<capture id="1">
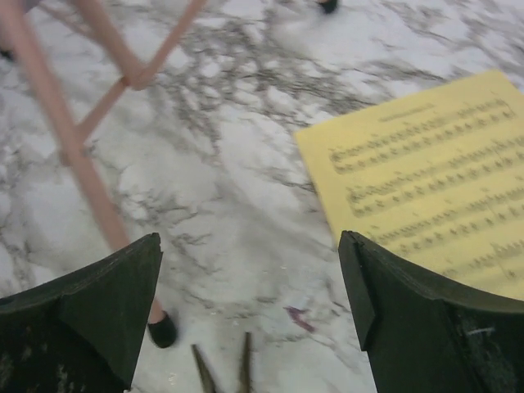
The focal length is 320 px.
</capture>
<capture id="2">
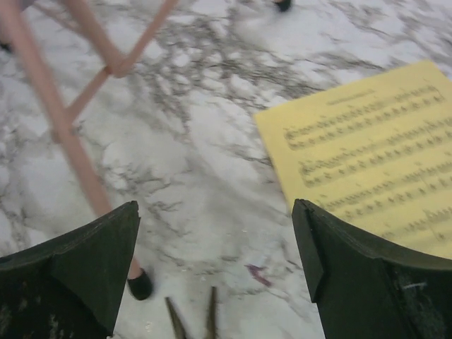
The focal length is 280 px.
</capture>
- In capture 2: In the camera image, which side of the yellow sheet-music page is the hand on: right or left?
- left
